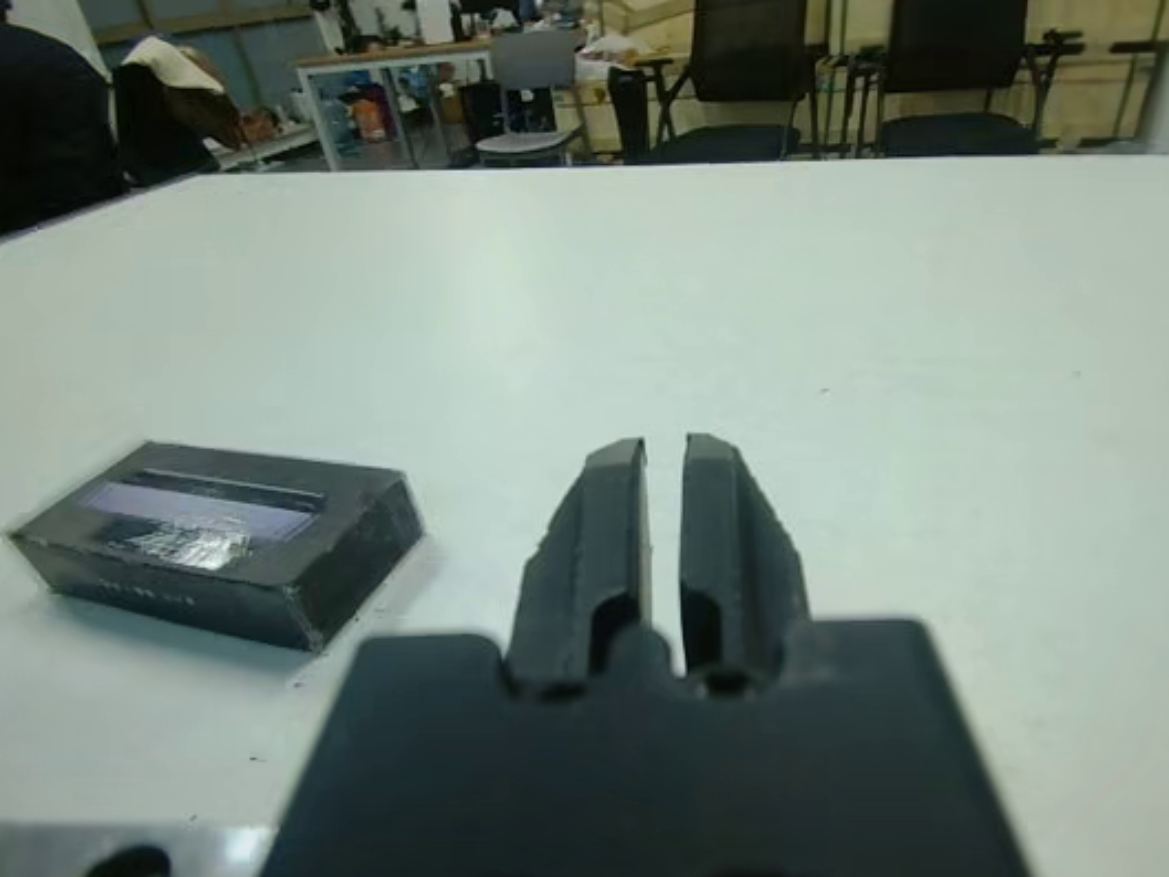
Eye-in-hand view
the box @ x=253, y=546 distance from lens = 192 millimeters
real length of the box @ x=253, y=546 = 123 millimeters
